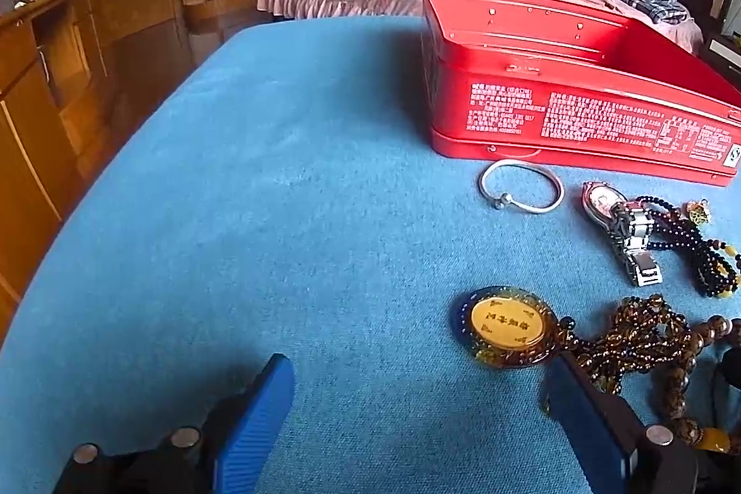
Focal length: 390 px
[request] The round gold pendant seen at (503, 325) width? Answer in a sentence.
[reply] The round gold pendant seen at (503, 325) has a width of 4.0 cm.
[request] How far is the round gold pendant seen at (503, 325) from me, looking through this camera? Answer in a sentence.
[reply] In camera coordinates, the round gold pendant seen at (503, 325) has a depth of 14.1 cm.
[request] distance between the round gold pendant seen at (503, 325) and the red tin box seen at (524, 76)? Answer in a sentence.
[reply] Measured in 3D, the distance from the round gold pendant seen at (503, 325) to the red tin box seen at (524, 76) is 12.6 cm.
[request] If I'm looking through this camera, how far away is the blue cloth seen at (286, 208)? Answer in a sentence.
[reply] The blue cloth seen at (286, 208) lies at roughly 18.5 cm from the camera.
